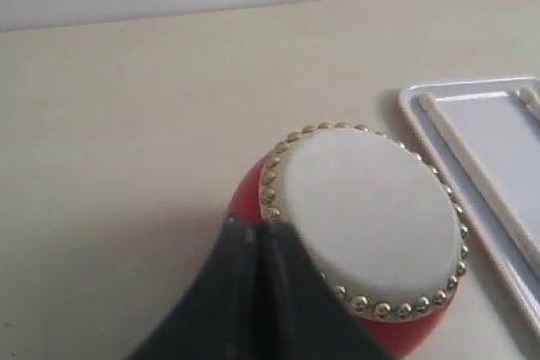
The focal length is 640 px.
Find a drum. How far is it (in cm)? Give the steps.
Position in the image: (374, 215)
Edges: (278, 143), (453, 296)
Size in the image = √((453 - 278)² + (296 - 143)²) = 232 px
True size ≈ 12.3 cm
Distance = focal length × true size / size in the image = 640 × 12.3 / 232 = 33.9 cm
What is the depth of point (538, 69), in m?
0.69
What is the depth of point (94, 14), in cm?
54.2
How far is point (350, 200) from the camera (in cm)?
35.2
